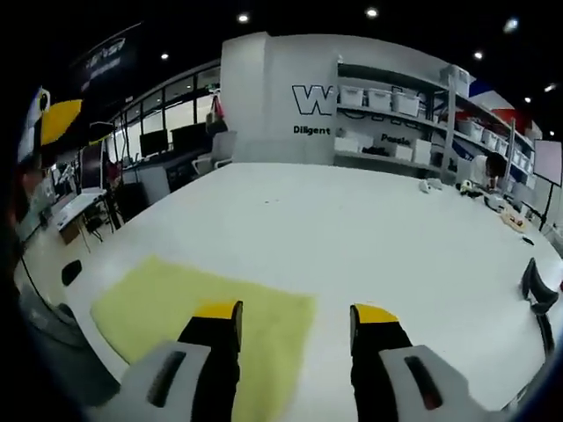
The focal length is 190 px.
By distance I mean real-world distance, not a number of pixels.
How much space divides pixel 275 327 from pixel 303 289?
0.269ft

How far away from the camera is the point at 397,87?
73.56 inches

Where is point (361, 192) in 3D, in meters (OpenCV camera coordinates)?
(0.265, -0.101, 0.668)

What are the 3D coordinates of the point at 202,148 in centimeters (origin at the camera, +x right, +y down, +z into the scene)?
(-130.2, -104.2, 233.6)

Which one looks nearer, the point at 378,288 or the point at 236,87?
the point at 378,288

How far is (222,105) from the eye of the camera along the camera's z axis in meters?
2.23

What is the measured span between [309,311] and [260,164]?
991 millimetres

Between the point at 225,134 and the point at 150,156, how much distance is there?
129.4 centimetres

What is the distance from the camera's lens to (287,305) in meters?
0.25

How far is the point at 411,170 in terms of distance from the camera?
230.7cm

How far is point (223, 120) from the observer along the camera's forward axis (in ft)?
7.65

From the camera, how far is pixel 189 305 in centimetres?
23.7

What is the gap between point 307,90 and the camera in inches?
86.45

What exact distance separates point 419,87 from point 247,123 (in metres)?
2.57

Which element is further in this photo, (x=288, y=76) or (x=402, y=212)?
(x=288, y=76)

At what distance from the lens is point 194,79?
101.74 inches

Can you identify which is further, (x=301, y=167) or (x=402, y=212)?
(x=301, y=167)

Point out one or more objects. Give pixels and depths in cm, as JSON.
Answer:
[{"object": "table", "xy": [369, 236], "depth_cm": 41.2}]
